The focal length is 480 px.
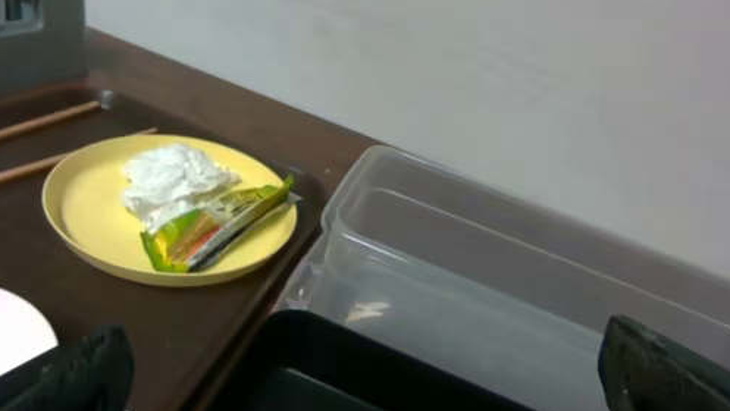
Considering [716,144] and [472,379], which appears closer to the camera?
[472,379]

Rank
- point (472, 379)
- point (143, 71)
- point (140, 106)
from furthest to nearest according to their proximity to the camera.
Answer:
1. point (143, 71)
2. point (140, 106)
3. point (472, 379)

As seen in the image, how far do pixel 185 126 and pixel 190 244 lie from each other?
196 millimetres

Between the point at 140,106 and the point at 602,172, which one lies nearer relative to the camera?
the point at 140,106

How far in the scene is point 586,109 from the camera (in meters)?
0.538

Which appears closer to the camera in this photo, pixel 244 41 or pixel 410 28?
pixel 410 28

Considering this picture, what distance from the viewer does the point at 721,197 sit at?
54.0 centimetres

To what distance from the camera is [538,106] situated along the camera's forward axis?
1.806ft

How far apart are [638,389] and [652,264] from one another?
31.3 centimetres

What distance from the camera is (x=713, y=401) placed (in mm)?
65

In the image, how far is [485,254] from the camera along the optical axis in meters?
0.374

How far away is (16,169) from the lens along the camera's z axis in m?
0.359

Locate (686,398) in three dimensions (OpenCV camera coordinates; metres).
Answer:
(0.046, 0.027, 0.069)

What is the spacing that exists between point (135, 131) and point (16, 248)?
189mm

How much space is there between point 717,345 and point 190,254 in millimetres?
387

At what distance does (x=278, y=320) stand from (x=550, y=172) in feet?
1.392

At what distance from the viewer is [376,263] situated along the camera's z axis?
261 millimetres

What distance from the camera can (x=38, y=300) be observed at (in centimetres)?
27.7

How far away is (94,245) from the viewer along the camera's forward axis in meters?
0.321

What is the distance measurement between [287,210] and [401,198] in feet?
0.334

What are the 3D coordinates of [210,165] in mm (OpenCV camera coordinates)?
(-133, -35, 408)

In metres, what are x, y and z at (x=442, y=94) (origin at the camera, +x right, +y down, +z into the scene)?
(0.094, -0.135, 0.574)

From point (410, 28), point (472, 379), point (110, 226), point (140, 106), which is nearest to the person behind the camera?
point (472, 379)
